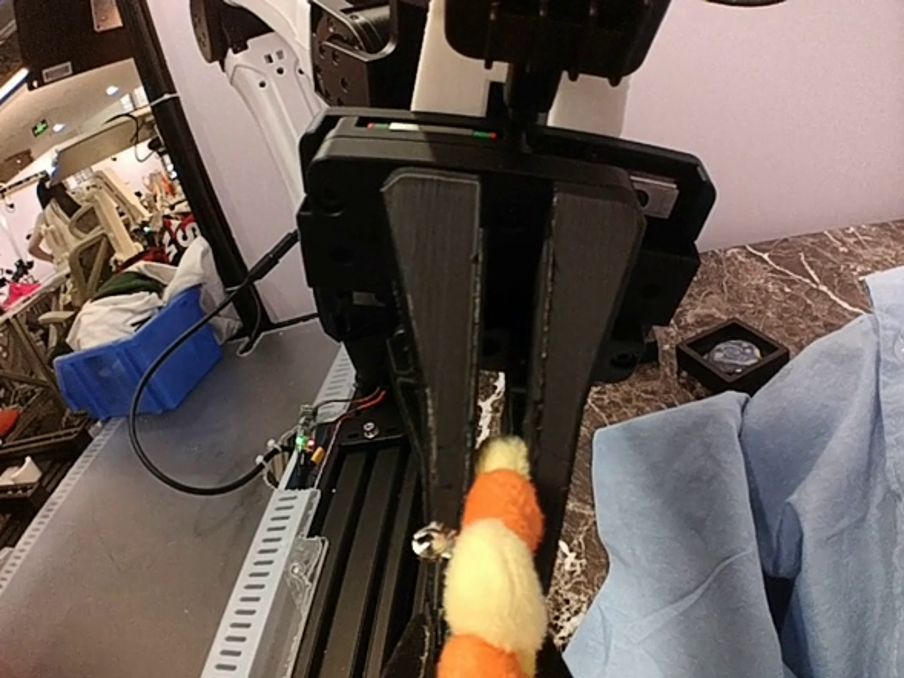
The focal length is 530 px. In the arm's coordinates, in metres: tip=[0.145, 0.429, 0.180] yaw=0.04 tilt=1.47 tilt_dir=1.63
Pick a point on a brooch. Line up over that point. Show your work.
Brooch: pixel (432, 542)
Spot straight below the gripper: (479, 636)
Gap right in the picture: about -0.001 m
Gap up in the picture: about -0.002 m
Picture right, in the arm's axes = (cos(yaw), sin(yaw)) = (cos(0.04), sin(0.04)) = (0.999, 0.040)
Picture up, in the arm's axes = (-sin(yaw), cos(yaw)) = (-0.040, 0.999)
Move = gap right * picture right + gap up * picture up = -0.001 * (0.999, 0.040) + (-0.002) * (-0.040, 0.999) = (-0.001, -0.002) m
Target = tip + move = (0.145, 0.429) + (-0.001, -0.002) = (0.144, 0.427) m
Length of the move = sqrt((-0.001)^2 + (-0.002)^2) = 0.002 m
Already lined up (within 0.02 m)? 0.002 < 0.02, so yes
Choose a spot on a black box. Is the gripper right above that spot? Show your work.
Black box: pixel (735, 353)
Spot straight below the gripper: (479, 636)
Gap right in the picture: about 0.182 m
Gap up in the picture: about 0.285 m
Picture right, in the arm's axes = (cos(yaw), sin(yaw)) = (cos(0.04), sin(0.04)) = (0.999, 0.040)
Picture up, in the arm's axes = (-sin(yaw), cos(yaw)) = (-0.040, 0.999)
Move = gap right * picture right + gap up * picture up = 0.182 * (0.999, 0.040) + 0.285 * (-0.040, 0.999) = (0.170, 0.292) m
Target = tip + move = (0.145, 0.429) + (0.170, 0.292) = (0.315, 0.721) m
Length of the move = sqrt(0.170^2 + 0.292^2) = 0.338 m
Lined up (within 0.02 m)? 0.338 >= 0.02, so no
